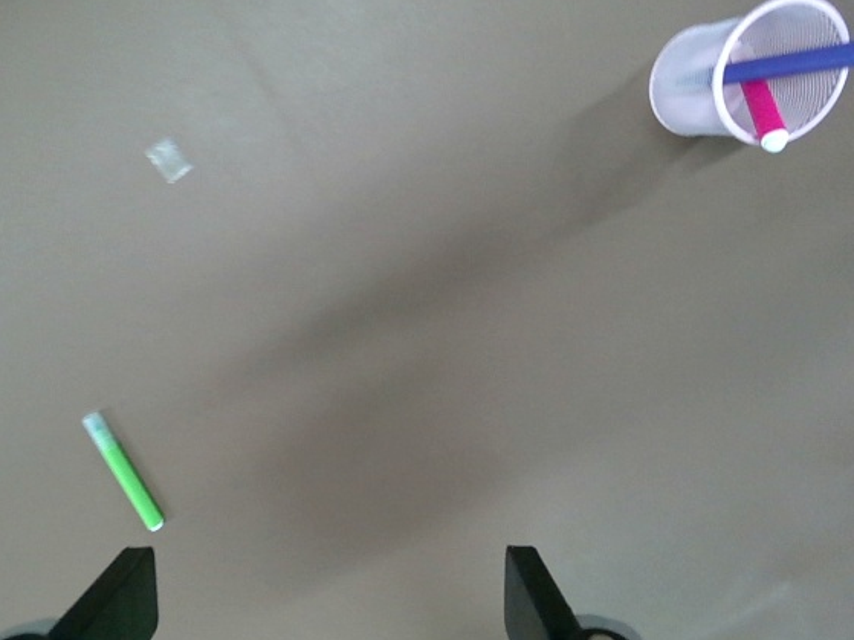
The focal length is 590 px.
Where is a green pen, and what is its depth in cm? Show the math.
Location: (124, 472)
Opposite edges: (90, 414), (159, 527)
Span in the image = sqrt((159 - 90)^2 + (527 - 414)^2) = 132 px
Physical span: about 13.1 cm
Distance from the camera = focal length * physical span / span in the image = 590 * 13.1 / 132 = 58.6 cm
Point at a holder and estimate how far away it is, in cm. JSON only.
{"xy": [701, 75], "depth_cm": 40.4}
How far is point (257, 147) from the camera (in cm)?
46.8
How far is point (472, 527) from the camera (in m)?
0.604
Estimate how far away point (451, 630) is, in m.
0.649
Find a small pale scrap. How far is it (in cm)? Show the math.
Location: (168, 161)
Opposite edges: (156, 144), (182, 176)
Span in the image = sqrt((182 - 156)^2 + (176 - 144)^2) = 41 px
Physical span: about 3.1 cm
Distance from the camera = focal length * physical span / span in the image = 590 * 3.1 / 41 = 44.6 cm
